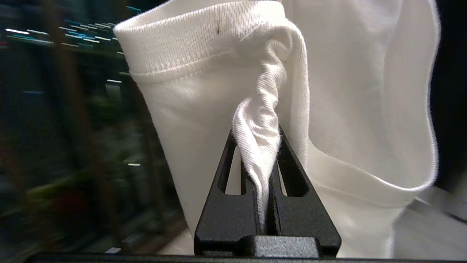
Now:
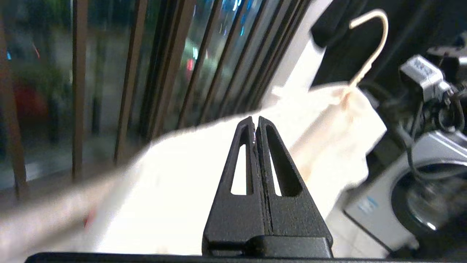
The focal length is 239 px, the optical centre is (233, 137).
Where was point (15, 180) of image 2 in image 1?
out of view
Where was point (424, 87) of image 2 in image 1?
out of view
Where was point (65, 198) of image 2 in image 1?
out of view
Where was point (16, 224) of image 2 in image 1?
out of view
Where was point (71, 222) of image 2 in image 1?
out of view
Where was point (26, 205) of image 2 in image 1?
out of view
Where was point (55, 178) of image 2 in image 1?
out of view
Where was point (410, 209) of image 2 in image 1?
out of view
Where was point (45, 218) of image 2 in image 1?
out of view
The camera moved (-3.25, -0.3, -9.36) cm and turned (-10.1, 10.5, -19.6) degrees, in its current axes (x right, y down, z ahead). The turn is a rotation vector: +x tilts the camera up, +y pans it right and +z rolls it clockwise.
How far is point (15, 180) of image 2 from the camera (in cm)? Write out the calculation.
Match in image 1: out of view, so can't triangulate
Depth ≈ 61.6 cm
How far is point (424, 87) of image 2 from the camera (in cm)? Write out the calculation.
Match in image 1: out of view, so can't triangulate
Depth ≈ 32.7 cm
